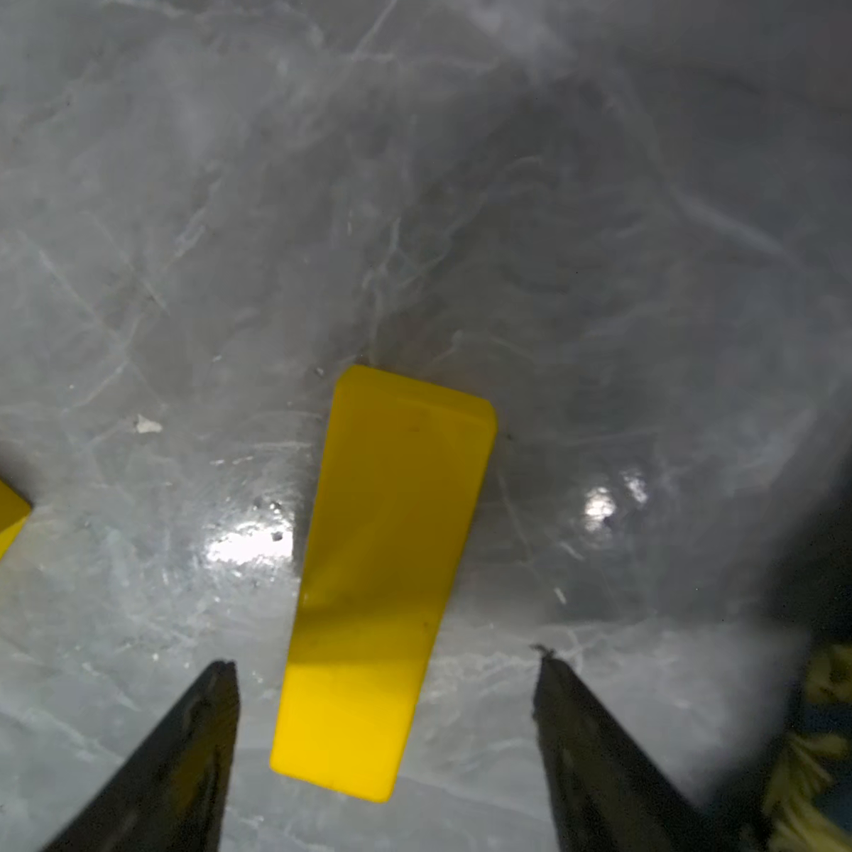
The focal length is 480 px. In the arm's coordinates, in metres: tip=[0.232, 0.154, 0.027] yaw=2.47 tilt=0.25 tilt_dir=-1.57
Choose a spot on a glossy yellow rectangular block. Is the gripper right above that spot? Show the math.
Glossy yellow rectangular block: pixel (385, 562)
Where the gripper would land: (371, 673)
Error right in the picture ≈ 0.002 m
Error up in the picture ≈ 0.025 m
Picture right, in the arm's axes = (cos(yaw), sin(yaw)) = (cos(2.47), sin(2.47)) = (-0.783, 0.622)
Picture up, in the arm's axes = (-sin(yaw), cos(yaw)) = (-0.622, -0.783)
Move = error right × picture right + error up × picture up = 0.002 × (-0.783, 0.622) + 0.025 × (-0.622, -0.783) = (-0.017, -0.018) m
New position = tip + move = (0.232, 0.154) + (-0.017, -0.018) = (0.215, 0.136) m
Distance to move = √((-0.017)² + (-0.018)²) = 0.025 m
Lined up (within 0.02 m)? 0.025 ≥ 0.02, so no
